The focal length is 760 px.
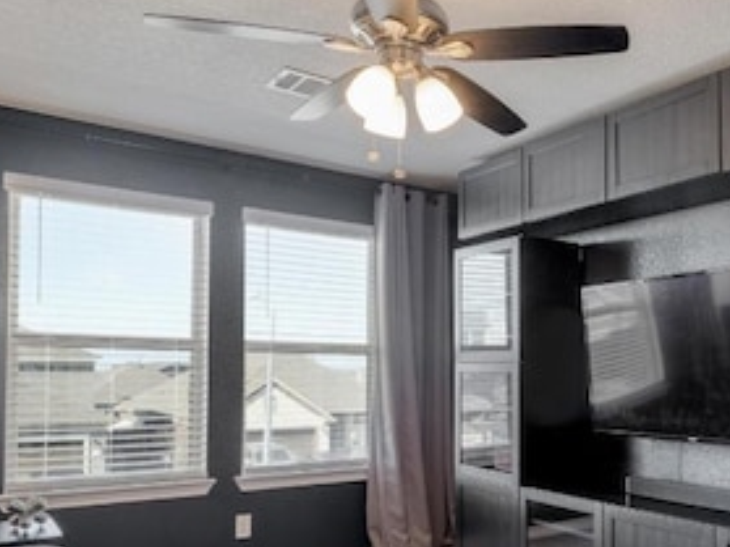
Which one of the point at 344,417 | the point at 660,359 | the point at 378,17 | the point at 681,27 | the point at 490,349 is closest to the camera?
the point at 378,17

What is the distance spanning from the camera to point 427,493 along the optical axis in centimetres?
486

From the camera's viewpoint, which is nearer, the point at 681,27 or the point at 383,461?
the point at 681,27

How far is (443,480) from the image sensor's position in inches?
193

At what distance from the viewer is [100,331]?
4309 mm

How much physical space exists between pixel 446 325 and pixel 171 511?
201 centimetres

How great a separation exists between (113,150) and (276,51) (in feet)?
5.02

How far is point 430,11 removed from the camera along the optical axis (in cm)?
234

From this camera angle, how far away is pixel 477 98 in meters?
2.54

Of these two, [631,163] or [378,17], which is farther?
[631,163]

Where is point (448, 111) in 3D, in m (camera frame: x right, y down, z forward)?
(0.27, -0.49, 2.39)

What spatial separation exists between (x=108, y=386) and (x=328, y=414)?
49.4 inches

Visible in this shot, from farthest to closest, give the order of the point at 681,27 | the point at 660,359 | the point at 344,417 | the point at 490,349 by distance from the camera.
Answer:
the point at 344,417, the point at 490,349, the point at 660,359, the point at 681,27

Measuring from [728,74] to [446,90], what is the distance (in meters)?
1.33

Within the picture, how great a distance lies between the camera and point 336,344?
4897mm

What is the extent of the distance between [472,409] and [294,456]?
46.3 inches

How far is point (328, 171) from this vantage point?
496 cm

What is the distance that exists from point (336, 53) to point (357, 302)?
208 centimetres

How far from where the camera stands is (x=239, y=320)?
4.62 metres

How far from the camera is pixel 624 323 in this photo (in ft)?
11.4

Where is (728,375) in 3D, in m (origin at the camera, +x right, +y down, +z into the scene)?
(1.52, 0.42, 2.92)

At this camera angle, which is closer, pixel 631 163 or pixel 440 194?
pixel 631 163

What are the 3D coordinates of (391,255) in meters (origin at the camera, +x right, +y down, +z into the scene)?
(0.19, -0.10, 4.94)
